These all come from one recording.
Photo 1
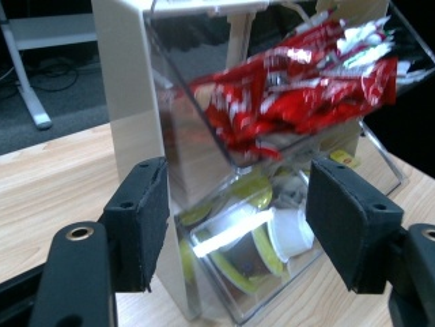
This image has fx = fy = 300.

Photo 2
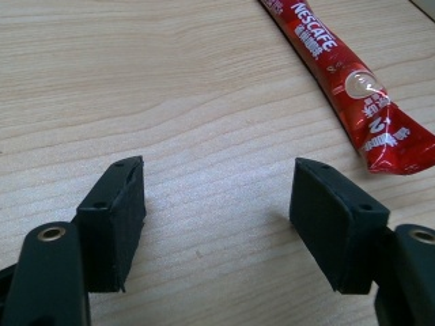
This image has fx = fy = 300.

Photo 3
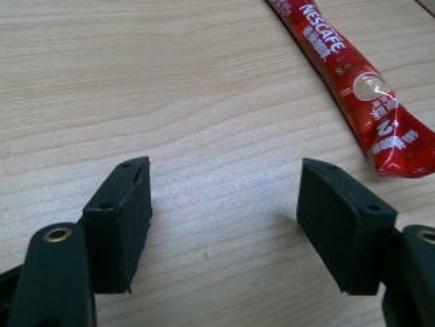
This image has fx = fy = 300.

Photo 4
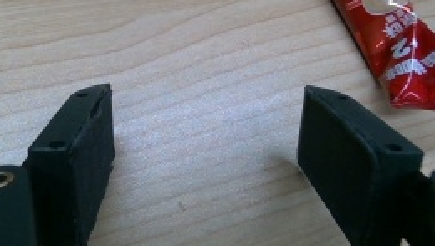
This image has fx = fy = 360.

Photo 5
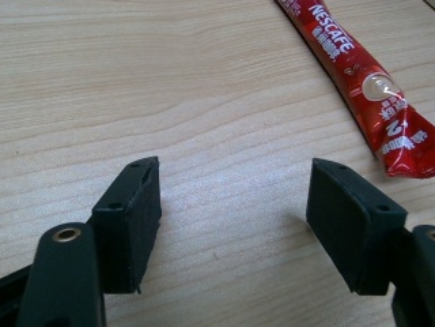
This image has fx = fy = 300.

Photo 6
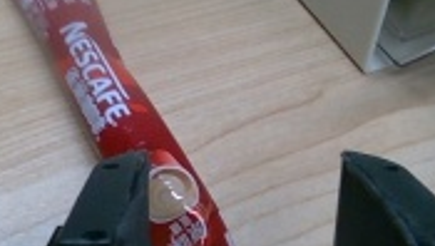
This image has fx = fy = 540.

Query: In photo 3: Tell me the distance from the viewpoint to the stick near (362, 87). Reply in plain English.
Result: Estimated at 13.6 cm.
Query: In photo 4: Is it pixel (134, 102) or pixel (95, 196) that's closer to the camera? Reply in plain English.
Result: Pixel (95, 196) sits closer.
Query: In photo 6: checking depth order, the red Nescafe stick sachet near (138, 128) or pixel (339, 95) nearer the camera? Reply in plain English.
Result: Looks like the red Nescafe stick sachet near (138, 128).
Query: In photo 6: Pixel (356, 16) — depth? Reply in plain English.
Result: 18.8 cm, roughly.
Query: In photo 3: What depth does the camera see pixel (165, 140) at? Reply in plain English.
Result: Estimated at 12.8 cm.
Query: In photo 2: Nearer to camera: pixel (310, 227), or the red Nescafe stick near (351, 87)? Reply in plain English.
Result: Closer: pixel (310, 227)
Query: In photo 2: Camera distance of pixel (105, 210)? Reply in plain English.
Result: Its depth is about 6.4 cm.
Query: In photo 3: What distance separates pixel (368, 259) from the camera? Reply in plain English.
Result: I'd estimate 7.1 cm.
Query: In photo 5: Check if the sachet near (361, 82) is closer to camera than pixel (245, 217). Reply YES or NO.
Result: NO.
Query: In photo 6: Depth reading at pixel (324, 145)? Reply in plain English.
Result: Somewhere near 17.0 cm.
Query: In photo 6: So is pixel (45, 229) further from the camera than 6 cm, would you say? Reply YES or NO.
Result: YES.
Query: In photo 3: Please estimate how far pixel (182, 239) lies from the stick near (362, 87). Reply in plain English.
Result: It's about 10.2 cm.
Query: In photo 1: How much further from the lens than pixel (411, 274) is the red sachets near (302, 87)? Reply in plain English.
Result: Just about 9.1 cm.
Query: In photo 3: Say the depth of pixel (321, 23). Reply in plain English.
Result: 15.6 cm or so.
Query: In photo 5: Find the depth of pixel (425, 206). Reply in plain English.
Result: Approximately 12.2 cm.
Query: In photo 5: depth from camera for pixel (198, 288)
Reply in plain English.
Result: That's 9.9 cm.
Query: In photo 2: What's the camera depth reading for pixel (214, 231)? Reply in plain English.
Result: Maybe 11.0 cm.
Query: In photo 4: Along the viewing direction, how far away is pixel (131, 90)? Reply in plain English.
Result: Roughly 12.0 cm.
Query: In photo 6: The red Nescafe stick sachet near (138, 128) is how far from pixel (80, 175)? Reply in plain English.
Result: Around 2.2 cm, point to point.
